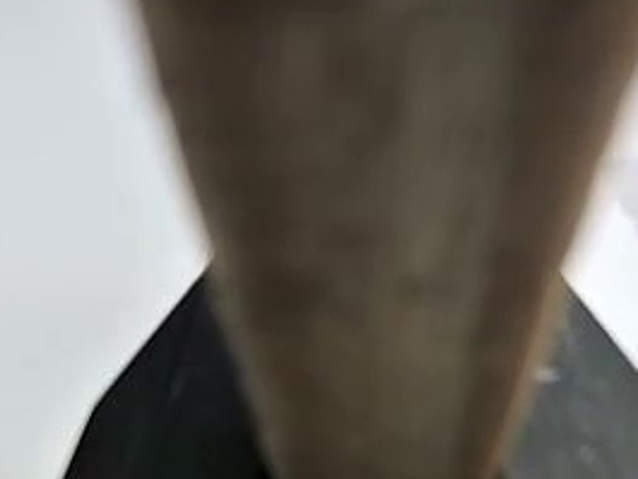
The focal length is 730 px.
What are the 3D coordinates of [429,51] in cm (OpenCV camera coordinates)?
(0.5, -0.9, 3.4)

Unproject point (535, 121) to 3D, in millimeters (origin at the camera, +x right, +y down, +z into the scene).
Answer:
(11, -6, 37)

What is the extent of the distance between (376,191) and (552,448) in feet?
0.104

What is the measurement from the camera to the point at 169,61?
3.7 cm

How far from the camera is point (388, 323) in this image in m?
0.046

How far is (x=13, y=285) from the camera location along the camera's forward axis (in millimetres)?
200

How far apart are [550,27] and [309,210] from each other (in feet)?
0.053

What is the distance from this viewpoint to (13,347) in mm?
185

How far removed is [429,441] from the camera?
2.09 inches

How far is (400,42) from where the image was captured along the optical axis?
3.4 cm

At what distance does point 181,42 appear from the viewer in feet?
0.119

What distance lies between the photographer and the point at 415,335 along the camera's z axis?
0.046 metres

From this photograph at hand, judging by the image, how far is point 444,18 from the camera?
0.110ft

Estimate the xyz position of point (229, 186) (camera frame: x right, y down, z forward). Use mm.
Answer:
(-5, -3, 41)
